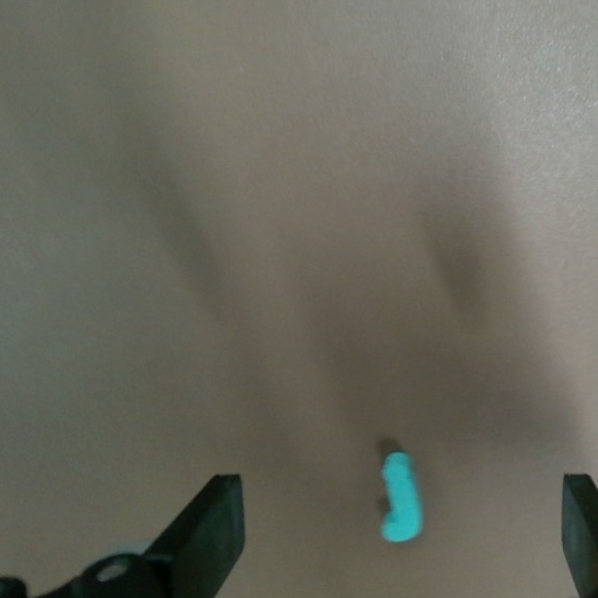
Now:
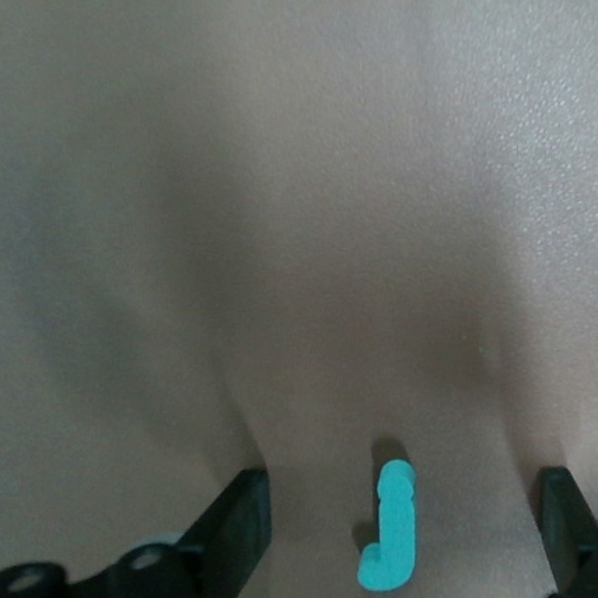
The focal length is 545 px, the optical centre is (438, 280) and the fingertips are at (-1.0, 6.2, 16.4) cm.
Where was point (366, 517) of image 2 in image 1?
[379, 494]
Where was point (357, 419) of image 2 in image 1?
[356, 419]
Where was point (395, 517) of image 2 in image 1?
[402, 493]
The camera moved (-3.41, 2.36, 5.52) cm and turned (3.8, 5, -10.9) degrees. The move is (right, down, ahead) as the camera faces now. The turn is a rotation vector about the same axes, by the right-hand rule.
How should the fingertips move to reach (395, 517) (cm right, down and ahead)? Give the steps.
Same point in image 1: (402, 493)
Lens distortion: small
Without the rotation = (402, 493) rotated by (-3.8, -5, 10.9) degrees = (307, 523)
Shift in x = 307 - 395 = -88 px
Pixels from centre = 307 - 438 = -131 px
Depth = (focal length · move right - pixels from centre · move ahead) / shift = (545 · (-3.41) - (-131) · 5.52) / (-88) = (-1858.45 - (-723.12)) / (-88) = -1135.33 / (-88) = 12.9 cm
Right of the camera = (x - centre x) · depth / focal length = (395 - 438) · 12.9 / 545 = -1.0 cm
Down from the camera = (y - centre y) · depth / focal length = (517 - 280) · 12.9 / 545 = 5.6 cm
Offset = (right, down, depth) - fingertips = (-1.0, 5.6, 12.9) - (-1.0, 6.2, 16.4) = (0.0, -0.6, -3.5) cm
Is that point where the fingertips would close? maybe
